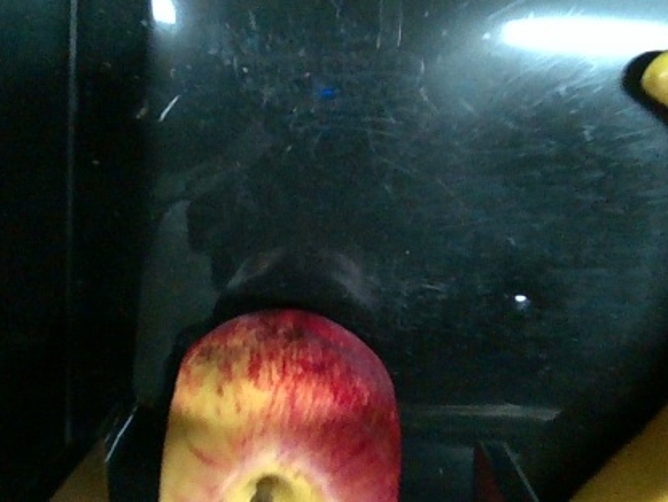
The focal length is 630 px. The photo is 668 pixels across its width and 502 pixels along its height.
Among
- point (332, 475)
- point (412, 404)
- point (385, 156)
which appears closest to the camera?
point (332, 475)

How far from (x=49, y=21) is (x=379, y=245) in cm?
11.6

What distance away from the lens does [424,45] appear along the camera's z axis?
0.181 meters

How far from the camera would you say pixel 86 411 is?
8.60 inches

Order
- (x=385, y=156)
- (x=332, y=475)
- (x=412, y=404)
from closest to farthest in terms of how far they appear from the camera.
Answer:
(x=332, y=475), (x=385, y=156), (x=412, y=404)

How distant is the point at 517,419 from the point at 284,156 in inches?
4.70

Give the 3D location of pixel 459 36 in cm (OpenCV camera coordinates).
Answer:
(3.6, -6.3, 18.0)

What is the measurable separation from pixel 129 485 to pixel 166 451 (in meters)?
0.084

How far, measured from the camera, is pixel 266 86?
0.609 feet

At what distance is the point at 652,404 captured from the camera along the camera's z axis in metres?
0.213

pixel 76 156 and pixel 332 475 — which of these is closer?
pixel 332 475

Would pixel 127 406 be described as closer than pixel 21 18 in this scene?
No

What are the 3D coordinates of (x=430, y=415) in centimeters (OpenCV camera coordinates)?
(3.3, 5.7, 21.6)

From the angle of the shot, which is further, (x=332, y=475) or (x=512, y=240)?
(x=512, y=240)

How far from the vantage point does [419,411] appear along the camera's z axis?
8.50 inches

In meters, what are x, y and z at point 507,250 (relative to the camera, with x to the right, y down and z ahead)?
(0.055, 0.000, 0.199)

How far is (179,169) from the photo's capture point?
7.62 inches

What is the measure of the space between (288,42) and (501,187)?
0.078 meters

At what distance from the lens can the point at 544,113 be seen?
186mm

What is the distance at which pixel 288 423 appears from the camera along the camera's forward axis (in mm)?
151

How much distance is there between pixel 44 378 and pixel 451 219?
0.457 feet

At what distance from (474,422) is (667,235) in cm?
8.8

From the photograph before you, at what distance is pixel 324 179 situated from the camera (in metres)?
0.193
